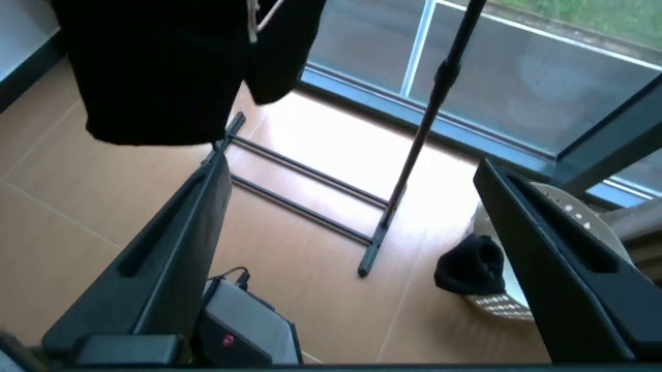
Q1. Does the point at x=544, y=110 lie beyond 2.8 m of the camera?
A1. No

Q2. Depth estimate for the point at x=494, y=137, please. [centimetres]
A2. 130.6 cm

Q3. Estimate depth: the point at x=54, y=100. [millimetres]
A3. 1468 mm

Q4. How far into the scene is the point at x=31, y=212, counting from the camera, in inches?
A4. 48.0 in

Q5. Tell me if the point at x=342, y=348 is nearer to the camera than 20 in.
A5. No

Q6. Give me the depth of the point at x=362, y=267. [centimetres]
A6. 113.2 cm

